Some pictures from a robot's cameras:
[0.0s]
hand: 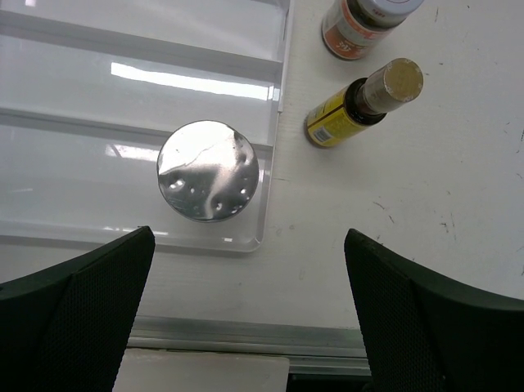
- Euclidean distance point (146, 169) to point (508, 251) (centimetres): 42.8
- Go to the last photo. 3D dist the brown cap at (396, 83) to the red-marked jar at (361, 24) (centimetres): 12.0
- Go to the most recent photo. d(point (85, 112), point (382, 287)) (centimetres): 31.0
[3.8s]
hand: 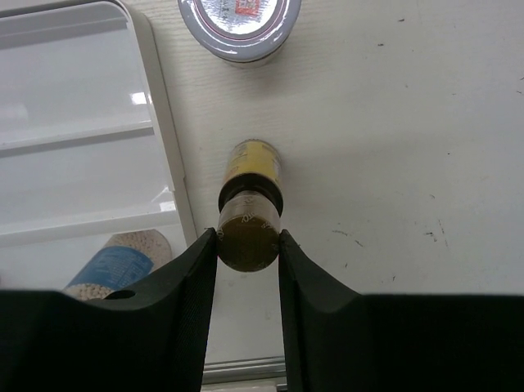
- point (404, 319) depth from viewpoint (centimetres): 3.3
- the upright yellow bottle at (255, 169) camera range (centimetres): 17.9
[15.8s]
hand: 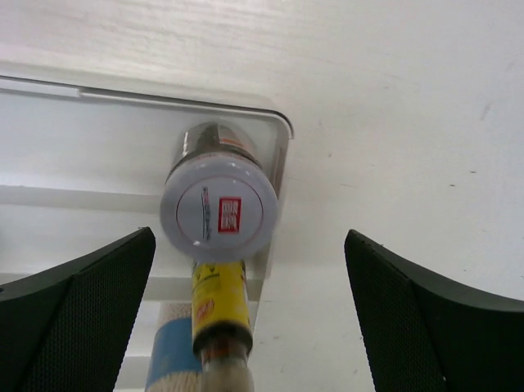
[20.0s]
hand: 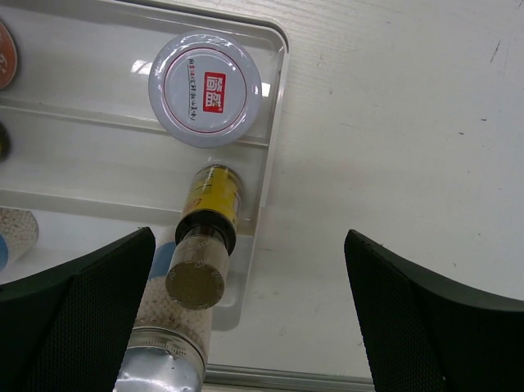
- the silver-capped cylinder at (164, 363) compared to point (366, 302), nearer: point (366, 302)
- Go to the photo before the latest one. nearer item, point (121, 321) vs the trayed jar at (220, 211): point (121, 321)
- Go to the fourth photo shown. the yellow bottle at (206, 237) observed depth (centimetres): 16.9
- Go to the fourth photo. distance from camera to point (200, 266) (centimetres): 14.8
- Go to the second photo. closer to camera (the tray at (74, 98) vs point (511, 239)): tray at (74, 98)
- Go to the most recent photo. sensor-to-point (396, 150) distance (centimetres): 29.1
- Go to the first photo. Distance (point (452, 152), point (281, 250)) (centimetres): 22.9
